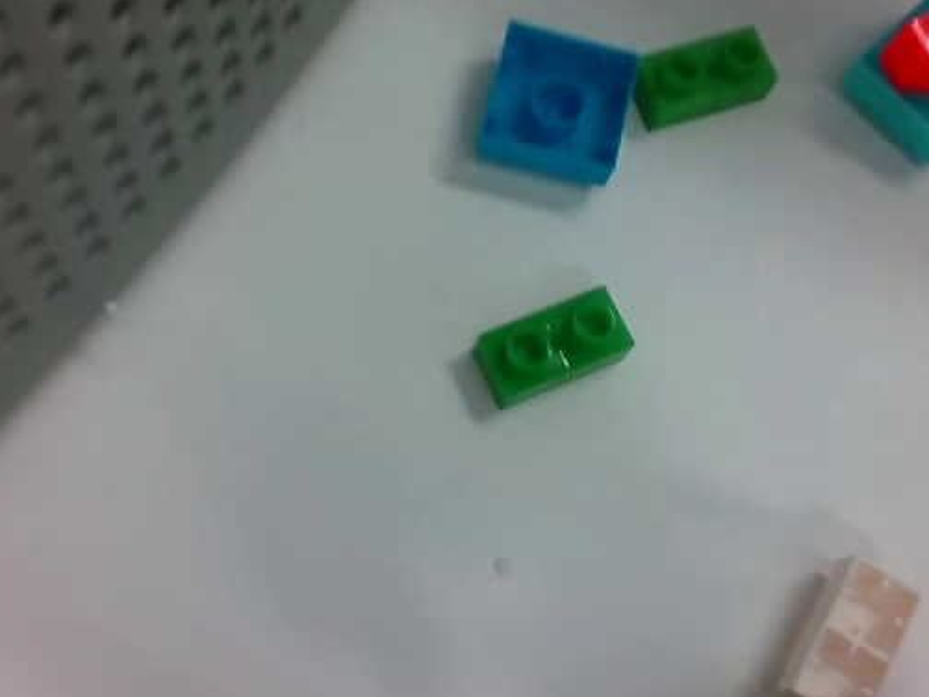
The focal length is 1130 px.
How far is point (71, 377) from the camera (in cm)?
23.9
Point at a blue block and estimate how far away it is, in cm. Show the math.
Pixel: (562, 91)
Edges: (541, 173), (576, 38)
Span in the image = sqrt((576 - 541)^2 + (173 - 38)^2) = 139 px
Actual span ≈ 3.4 cm
Depth = focal length * actual span / span in the image = 1130 * 3.4 / 139 = 27.6 cm
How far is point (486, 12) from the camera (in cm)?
27.6
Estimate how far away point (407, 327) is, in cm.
25.0
